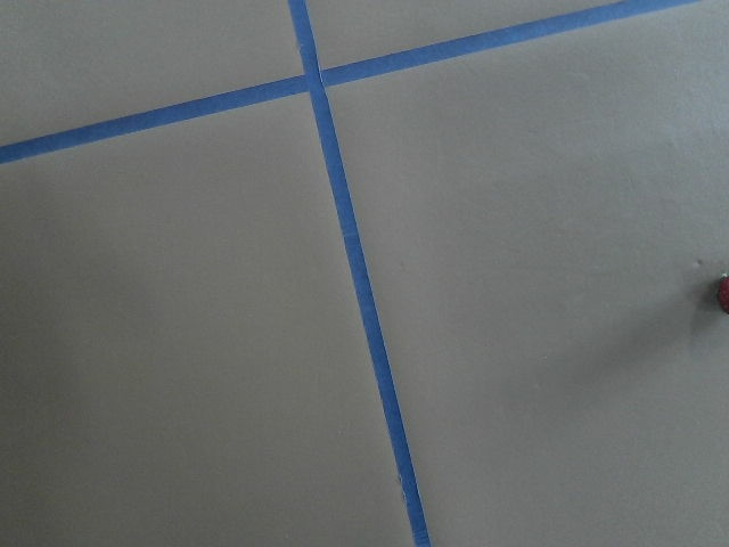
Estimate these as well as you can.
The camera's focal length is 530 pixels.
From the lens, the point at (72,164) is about 12 in away.
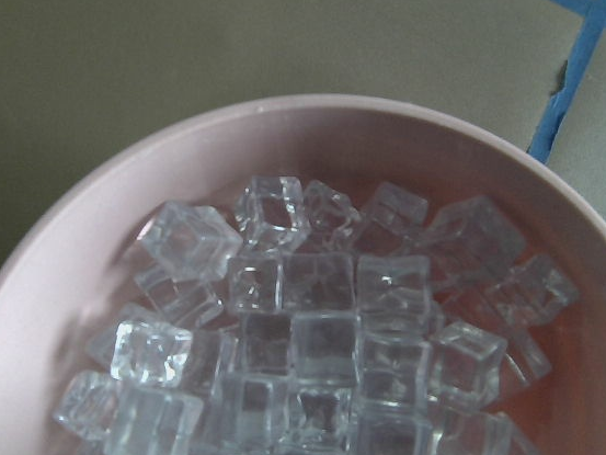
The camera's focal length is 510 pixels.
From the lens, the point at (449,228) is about 7 in away.
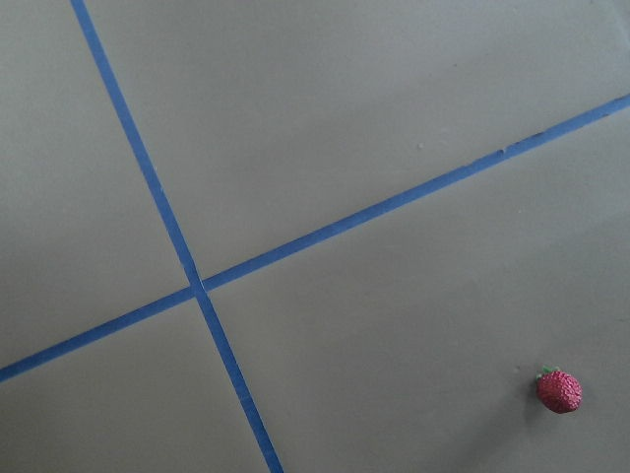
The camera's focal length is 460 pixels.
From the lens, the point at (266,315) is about 14 in away.
